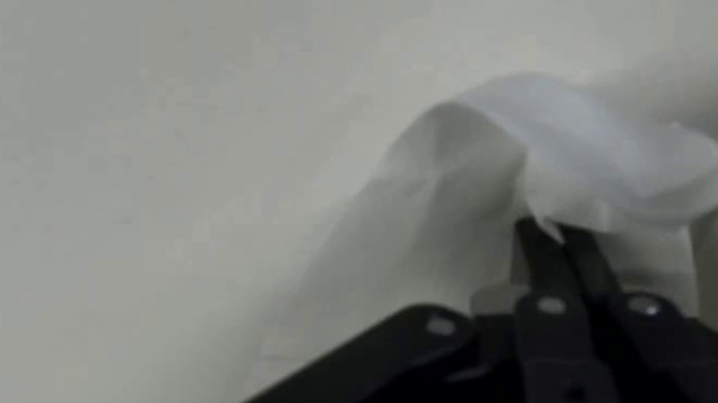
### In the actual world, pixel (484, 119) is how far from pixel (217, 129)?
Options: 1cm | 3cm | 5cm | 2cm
5cm

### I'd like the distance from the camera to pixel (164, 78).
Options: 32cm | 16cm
16cm

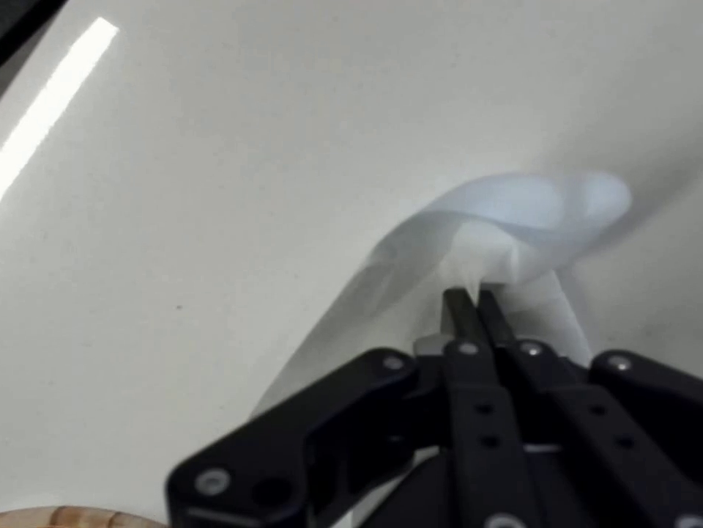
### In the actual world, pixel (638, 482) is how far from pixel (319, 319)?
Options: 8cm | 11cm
11cm

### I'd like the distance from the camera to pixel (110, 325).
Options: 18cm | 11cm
18cm

